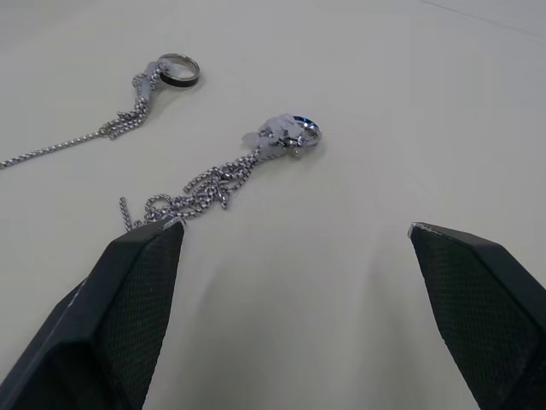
From the lens, pixel 120,246 is about 71 mm away.
The distance from the camera to pixel 342,156 exceeds that to pixel 178,225 by 52 mm.
Of pixel 468,312 and pixel 160,181, the shallower in depth is pixel 468,312.
Measured from the camera, the closer of pixel 149,357 and pixel 351,261 is pixel 149,357.
